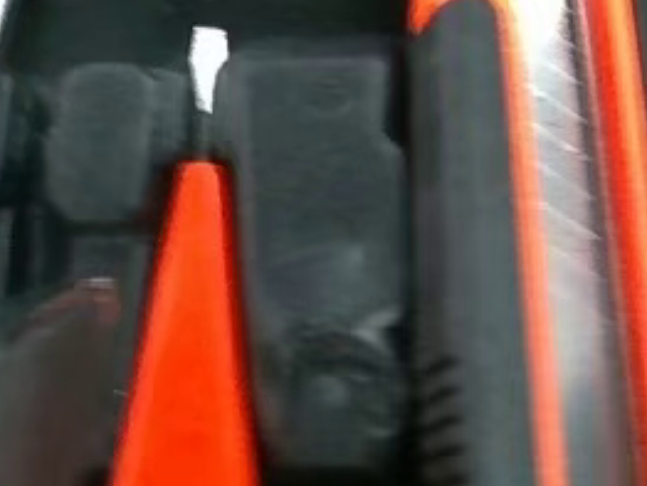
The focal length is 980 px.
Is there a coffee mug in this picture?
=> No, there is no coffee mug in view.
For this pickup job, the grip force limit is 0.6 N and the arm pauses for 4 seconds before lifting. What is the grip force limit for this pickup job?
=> 0.6 N
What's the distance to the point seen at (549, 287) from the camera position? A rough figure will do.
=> 0.11 meters
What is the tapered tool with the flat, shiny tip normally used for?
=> Probably turning screws
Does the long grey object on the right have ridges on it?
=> Yes, there are dark ridges near its lower end.
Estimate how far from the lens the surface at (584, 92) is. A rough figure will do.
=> 0.11 meters
